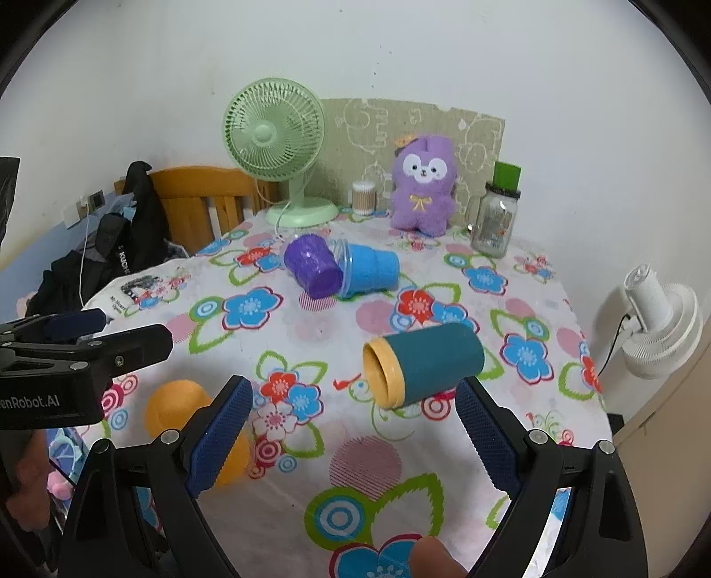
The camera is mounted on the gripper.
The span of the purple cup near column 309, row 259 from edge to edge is 58mm.
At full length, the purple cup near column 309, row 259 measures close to 91mm.
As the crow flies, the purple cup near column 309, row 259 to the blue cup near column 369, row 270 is 77mm.
